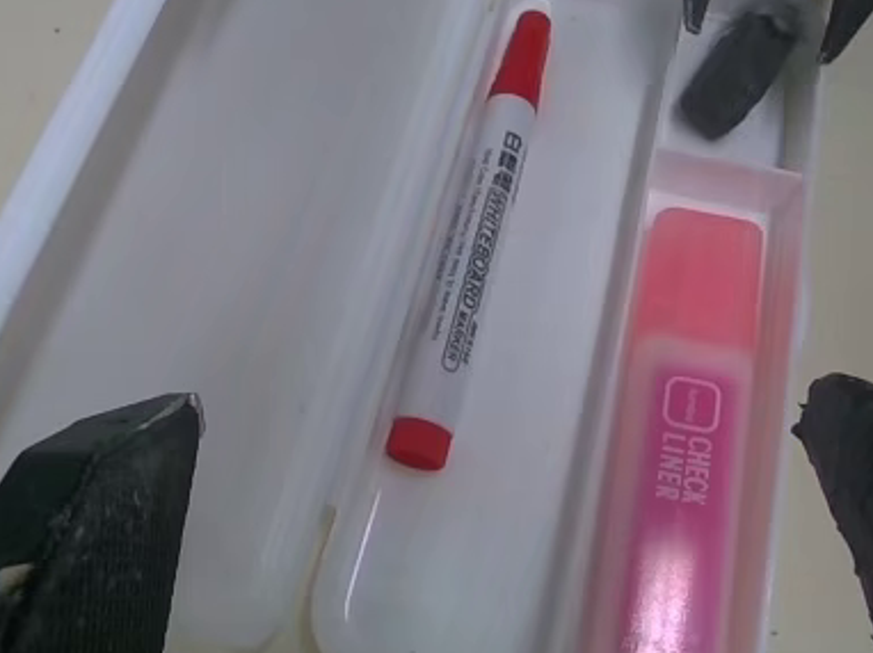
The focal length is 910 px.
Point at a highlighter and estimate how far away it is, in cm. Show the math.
Location: (677, 444)
Edge pixels: (607, 460), (744, 472)
Size in pixels = √((744 − 607)² + (472 − 460)²) = 138 px
True size ≈ 2.8 cm
Depth = focal length × true size / size in pixels = 910 × 2.8 / 138 = 18.5 cm
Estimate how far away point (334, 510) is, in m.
0.184
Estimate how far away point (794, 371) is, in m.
0.202
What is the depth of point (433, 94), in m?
0.216
